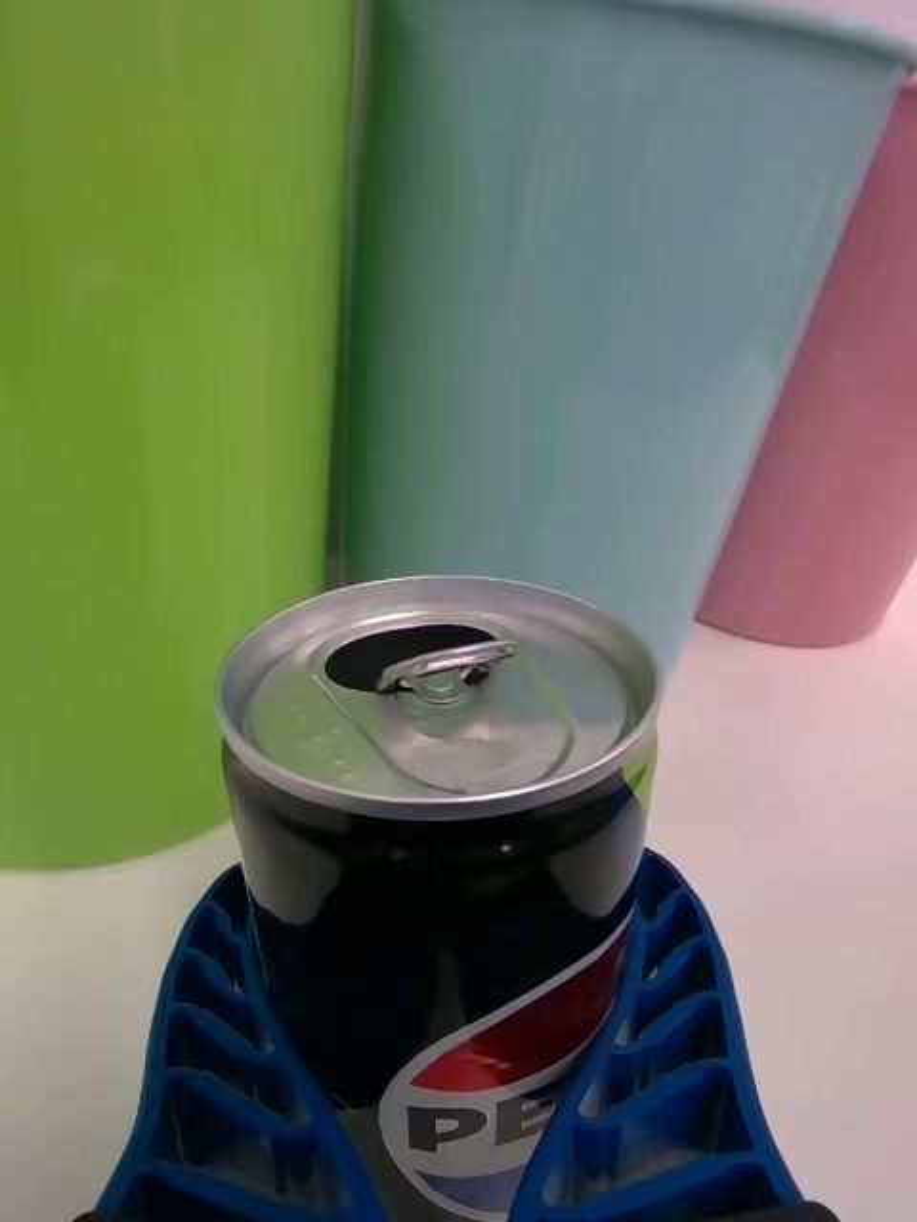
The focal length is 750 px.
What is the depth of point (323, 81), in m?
0.154
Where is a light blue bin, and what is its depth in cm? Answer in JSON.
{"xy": [577, 294], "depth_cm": 19.1}
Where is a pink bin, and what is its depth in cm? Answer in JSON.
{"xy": [826, 524], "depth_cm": 32.5}
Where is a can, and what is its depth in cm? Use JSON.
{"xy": [440, 842], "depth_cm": 8.6}
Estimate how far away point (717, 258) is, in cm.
18.8
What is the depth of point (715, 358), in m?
0.206
